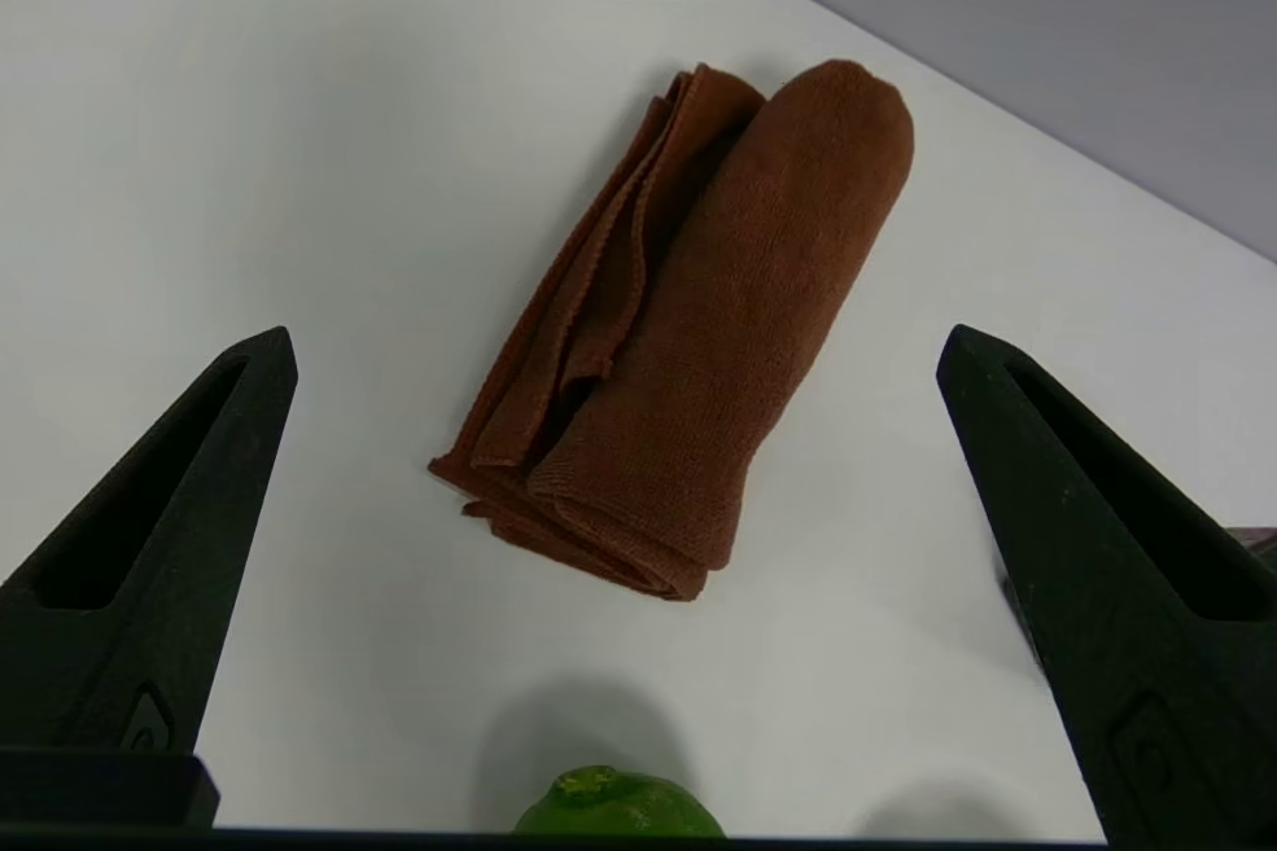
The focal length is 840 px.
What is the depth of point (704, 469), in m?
0.22
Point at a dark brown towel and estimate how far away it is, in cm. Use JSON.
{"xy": [670, 330], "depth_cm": 22.5}
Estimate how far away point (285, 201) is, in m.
0.28
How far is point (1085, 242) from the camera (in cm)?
30.1
